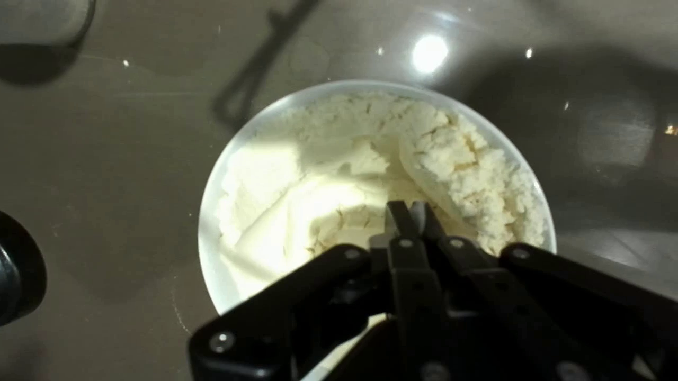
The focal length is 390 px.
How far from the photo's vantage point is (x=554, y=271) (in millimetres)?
112

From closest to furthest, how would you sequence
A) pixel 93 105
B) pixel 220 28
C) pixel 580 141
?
1. pixel 580 141
2. pixel 220 28
3. pixel 93 105

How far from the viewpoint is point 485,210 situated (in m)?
0.166

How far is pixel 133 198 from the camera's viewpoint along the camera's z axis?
11.04 inches

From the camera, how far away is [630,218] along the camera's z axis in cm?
21.9

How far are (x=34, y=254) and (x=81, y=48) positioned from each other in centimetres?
16.4

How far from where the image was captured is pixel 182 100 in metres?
0.255

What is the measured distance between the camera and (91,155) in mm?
278

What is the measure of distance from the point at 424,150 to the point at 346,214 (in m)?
0.053

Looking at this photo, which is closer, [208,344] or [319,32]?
[208,344]

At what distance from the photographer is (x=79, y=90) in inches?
10.53

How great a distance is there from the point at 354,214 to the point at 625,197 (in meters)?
0.154

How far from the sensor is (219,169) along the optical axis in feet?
0.596

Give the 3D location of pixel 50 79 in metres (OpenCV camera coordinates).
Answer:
(-0.202, -0.078, 0.270)

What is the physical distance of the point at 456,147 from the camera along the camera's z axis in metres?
0.163

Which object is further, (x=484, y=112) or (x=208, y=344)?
(x=484, y=112)

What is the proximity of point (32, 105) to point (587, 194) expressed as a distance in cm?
37.0

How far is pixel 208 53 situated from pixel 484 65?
166mm

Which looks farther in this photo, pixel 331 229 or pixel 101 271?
pixel 101 271

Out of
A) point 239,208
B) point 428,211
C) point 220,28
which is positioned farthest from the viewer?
point 220,28

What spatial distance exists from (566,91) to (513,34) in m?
0.043

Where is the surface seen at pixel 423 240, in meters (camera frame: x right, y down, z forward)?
(0.029, 0.018, 0.139)

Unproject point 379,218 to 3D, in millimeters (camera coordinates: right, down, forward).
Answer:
(19, 14, 194)
